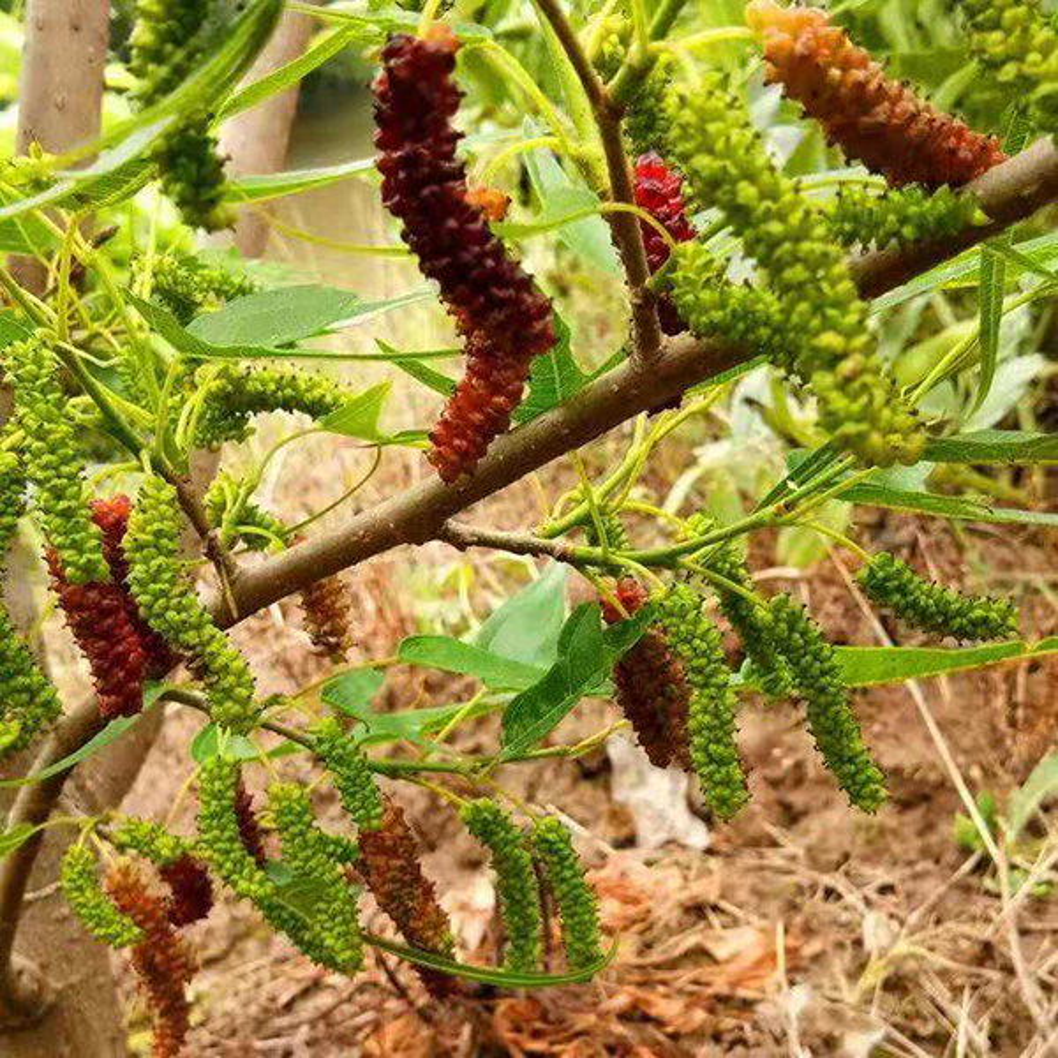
Question: Give the true size of the green unripe mulberry @ column 792, row 272 along its longest axis. (in meters) Roughly is fine. Answer in JSON.
Answer: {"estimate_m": 0.08}

Question: please estimate depth for the green leaf @ column 277, row 316
(in meters) Roughly is fine. Answer in JSON.
Answer: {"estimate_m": 0.46}

